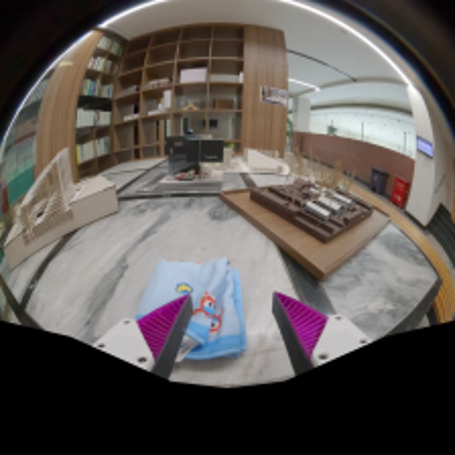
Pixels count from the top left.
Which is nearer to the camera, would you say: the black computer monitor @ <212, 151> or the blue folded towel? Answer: blue folded towel
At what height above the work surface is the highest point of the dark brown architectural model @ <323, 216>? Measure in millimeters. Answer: 53
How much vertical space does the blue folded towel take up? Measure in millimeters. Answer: 46
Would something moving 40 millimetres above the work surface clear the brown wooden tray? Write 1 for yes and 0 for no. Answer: 1
